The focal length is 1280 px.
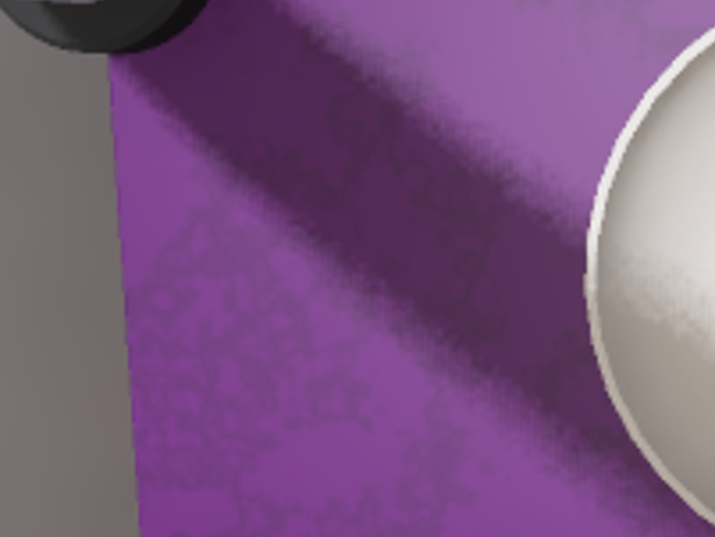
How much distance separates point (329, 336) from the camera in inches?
18.67

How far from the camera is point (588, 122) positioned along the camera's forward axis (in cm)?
42.6

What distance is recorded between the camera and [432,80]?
44.6 cm

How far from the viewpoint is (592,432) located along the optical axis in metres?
0.44
